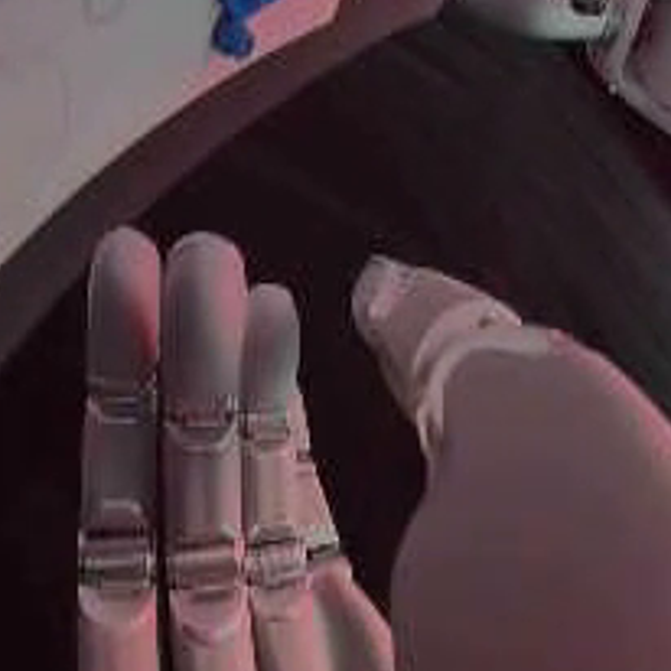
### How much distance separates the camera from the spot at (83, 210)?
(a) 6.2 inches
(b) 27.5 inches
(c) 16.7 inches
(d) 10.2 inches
d

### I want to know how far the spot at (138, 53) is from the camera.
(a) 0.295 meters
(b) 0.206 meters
b

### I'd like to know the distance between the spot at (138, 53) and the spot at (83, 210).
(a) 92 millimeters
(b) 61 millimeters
a

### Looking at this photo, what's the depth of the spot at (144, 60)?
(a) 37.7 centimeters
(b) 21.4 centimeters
b

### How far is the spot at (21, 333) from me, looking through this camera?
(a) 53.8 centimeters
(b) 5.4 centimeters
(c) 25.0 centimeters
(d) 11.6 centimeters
c

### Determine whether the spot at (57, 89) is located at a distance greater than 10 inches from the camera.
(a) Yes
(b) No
b

